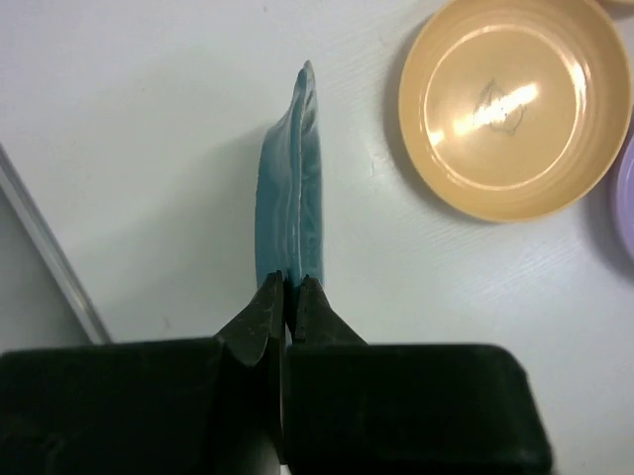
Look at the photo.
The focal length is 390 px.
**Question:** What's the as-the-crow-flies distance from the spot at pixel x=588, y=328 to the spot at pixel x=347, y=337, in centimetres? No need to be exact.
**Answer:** 39 cm.

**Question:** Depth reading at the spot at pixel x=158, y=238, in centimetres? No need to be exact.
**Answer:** 34 cm.

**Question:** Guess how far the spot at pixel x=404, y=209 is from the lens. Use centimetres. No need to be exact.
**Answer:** 35 cm.

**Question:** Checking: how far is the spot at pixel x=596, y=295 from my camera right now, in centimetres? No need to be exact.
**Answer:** 37 cm.

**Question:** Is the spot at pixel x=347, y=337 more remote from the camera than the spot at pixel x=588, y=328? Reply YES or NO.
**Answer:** NO.

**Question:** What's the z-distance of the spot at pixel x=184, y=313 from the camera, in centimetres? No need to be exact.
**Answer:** 35 cm.

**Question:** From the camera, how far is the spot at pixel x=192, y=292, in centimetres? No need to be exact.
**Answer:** 35 cm.

